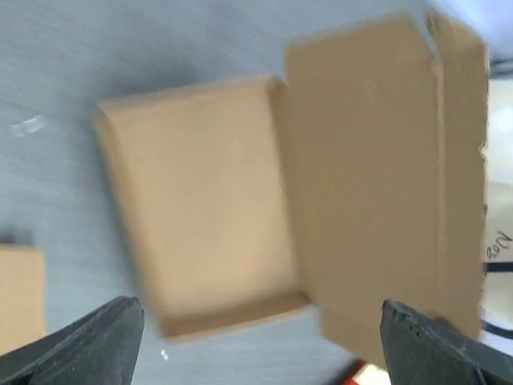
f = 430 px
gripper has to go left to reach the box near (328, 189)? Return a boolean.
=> false
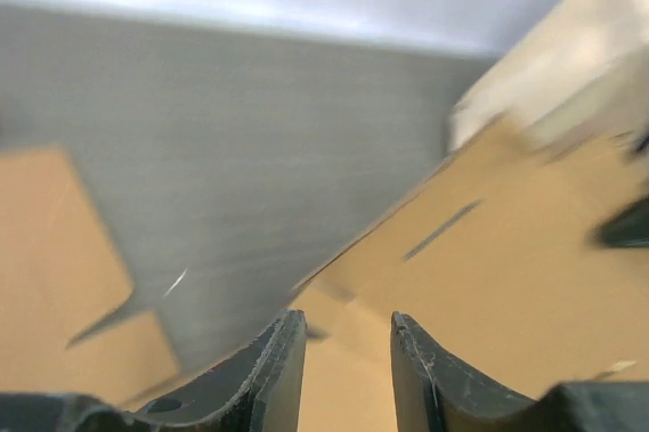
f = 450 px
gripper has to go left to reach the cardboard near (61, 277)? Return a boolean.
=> true
